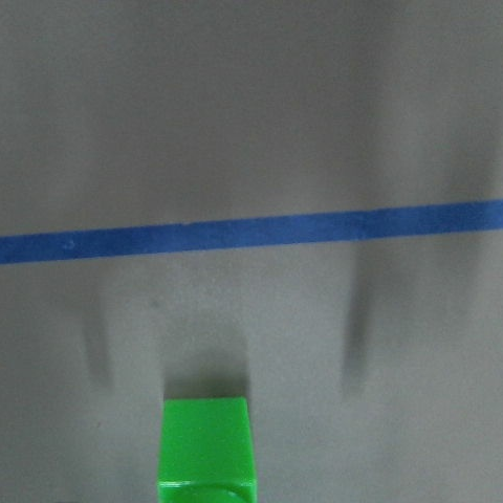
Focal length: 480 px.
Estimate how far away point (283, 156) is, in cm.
14.8
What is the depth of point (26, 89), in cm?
14.1
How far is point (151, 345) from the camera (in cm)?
17.8
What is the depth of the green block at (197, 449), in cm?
15.8
